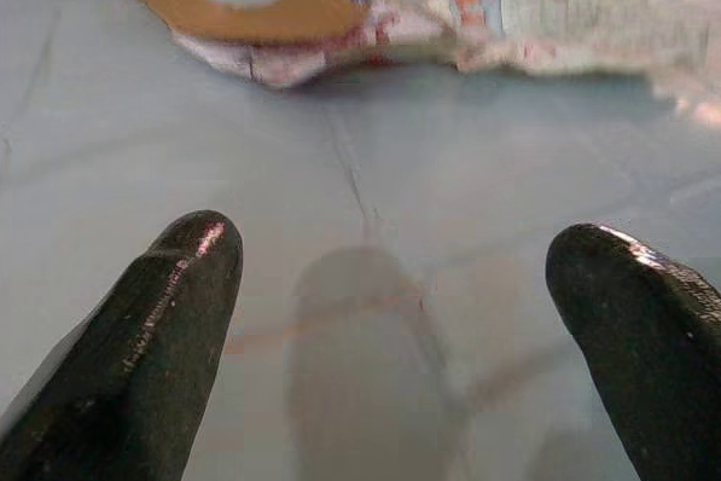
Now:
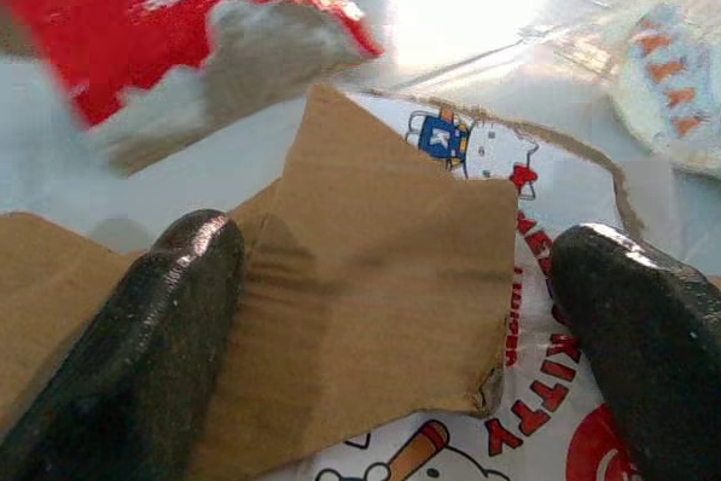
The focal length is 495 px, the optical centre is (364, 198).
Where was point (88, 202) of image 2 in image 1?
[89, 2]
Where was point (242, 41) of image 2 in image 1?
out of view
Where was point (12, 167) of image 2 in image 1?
out of view
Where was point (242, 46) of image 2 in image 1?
out of view
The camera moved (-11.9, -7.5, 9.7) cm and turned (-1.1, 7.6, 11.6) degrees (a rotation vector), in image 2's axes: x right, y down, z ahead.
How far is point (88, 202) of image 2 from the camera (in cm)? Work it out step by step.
Same point in image 1: (89, 2)
Lens distortion: small
With the camera's turn undone = (89, 2) rotated by (1.1, -7.6, -11.6) degrees = (-46, 44)
Shift in y = 44 − 202 = -158 px
Pixels from centre = 44 − 198 = -154 px
Depth = (focal length × move down − pixels from centre × move ahead) / shift = (495 × (-7.5) − (-154) × 9.7) / (-158) = (-3712.5 − (-1493.8)) / (-158) = -2218.7 / (-158) = 14.0 cm
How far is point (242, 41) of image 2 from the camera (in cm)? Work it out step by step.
Same point in image 1: out of view, so can't triangulate
Depth by eye ≈ 16.8 cm
